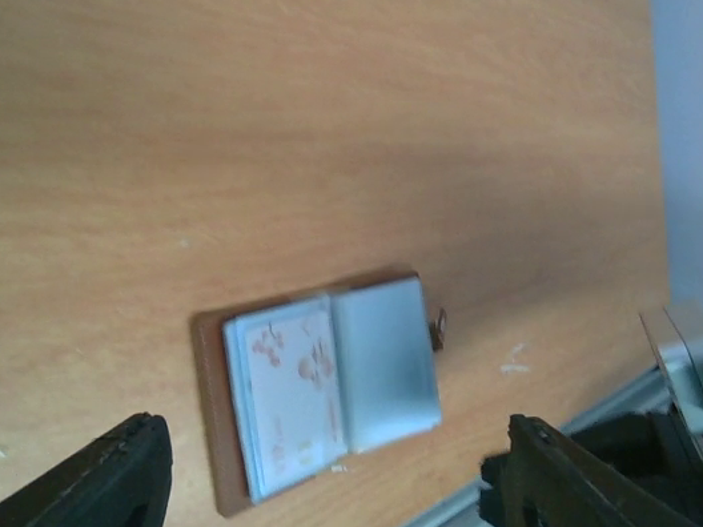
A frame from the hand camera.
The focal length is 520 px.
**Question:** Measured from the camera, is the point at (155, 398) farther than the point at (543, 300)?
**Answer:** no

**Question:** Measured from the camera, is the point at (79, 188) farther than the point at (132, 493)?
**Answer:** yes

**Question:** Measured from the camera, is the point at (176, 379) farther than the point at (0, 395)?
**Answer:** yes

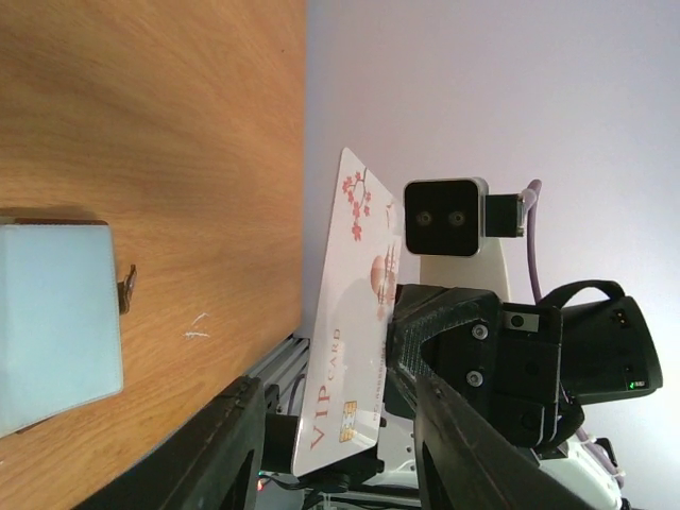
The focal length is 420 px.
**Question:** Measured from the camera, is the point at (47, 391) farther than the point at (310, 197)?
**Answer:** no

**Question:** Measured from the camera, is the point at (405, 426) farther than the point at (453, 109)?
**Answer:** no

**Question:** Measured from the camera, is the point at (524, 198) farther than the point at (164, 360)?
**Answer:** no

